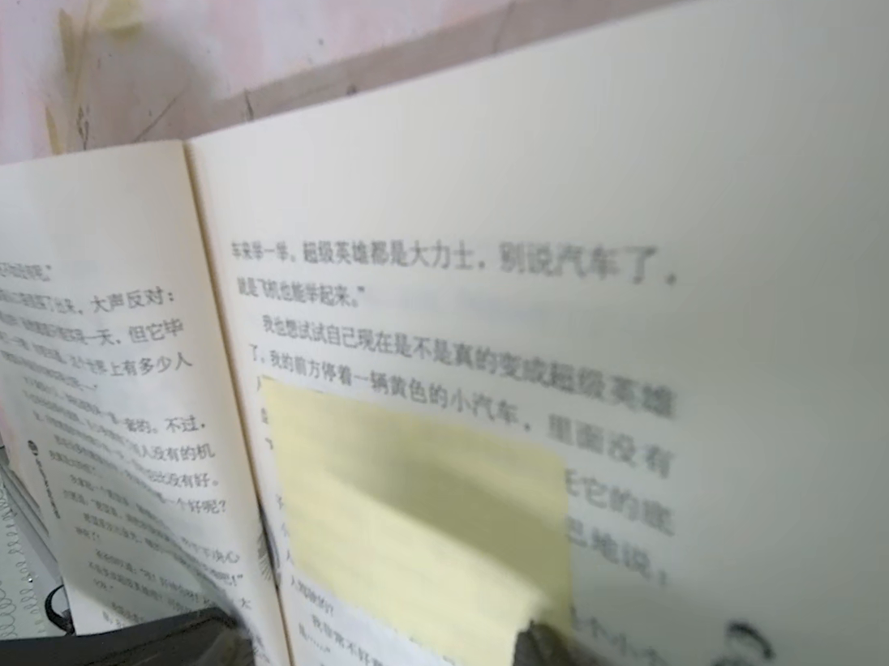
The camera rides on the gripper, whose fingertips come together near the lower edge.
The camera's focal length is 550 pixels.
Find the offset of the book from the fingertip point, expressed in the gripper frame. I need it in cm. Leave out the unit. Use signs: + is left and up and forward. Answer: (-2.6, +6.0, +0.7)
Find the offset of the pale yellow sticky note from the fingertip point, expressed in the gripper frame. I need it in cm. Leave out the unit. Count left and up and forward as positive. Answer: (-0.8, +1.5, +2.0)
